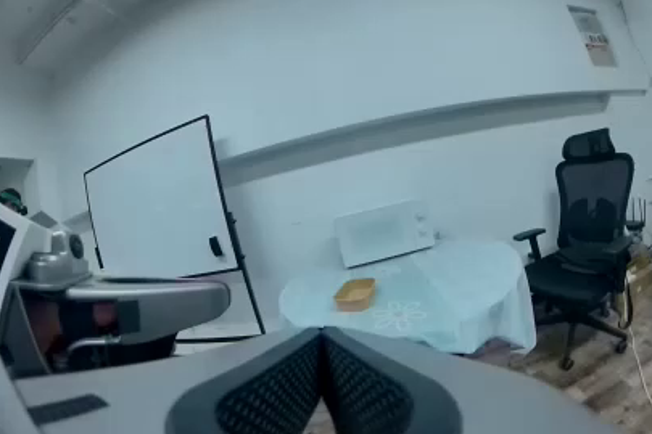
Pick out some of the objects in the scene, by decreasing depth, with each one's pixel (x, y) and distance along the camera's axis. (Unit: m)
- whiteboard: [156, 208], 1.303 m
- white microwave: [403, 227], 1.106 m
- orange basket: [354, 294], 0.831 m

